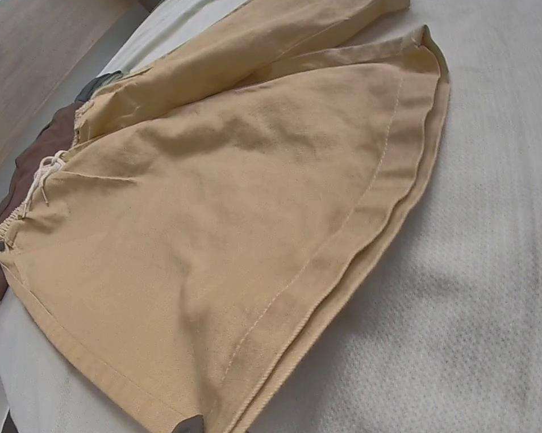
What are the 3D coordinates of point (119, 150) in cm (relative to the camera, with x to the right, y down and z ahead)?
(-14.4, -6.9, 26.4)

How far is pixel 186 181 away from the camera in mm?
199

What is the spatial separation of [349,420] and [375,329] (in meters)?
0.033

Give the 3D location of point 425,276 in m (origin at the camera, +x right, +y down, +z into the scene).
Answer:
(0.058, 0.020, 0.104)

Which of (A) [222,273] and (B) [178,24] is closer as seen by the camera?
(A) [222,273]

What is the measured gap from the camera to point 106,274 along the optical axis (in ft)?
0.608

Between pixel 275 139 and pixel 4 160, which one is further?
pixel 4 160

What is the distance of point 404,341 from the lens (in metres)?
0.095

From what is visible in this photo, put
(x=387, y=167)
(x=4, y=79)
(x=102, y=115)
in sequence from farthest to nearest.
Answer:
(x=4, y=79) > (x=102, y=115) > (x=387, y=167)

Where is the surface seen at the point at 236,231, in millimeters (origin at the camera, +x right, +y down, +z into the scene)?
(-18, 7, 152)

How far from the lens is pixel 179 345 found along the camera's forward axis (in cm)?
12.4

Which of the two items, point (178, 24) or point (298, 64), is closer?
point (298, 64)

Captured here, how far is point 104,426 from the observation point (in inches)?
5.05

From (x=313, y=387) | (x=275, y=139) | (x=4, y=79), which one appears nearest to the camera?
(x=313, y=387)

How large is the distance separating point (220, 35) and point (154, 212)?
171 millimetres

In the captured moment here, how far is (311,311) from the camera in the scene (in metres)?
0.098

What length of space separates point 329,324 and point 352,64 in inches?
6.30

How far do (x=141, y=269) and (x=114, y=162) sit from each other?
0.144 meters

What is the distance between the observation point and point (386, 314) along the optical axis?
10.3 centimetres

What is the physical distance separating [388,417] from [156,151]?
24.1 centimetres

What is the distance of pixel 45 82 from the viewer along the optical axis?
2.680 feet

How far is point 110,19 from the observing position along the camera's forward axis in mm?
1004

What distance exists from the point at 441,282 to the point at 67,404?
24.1 cm
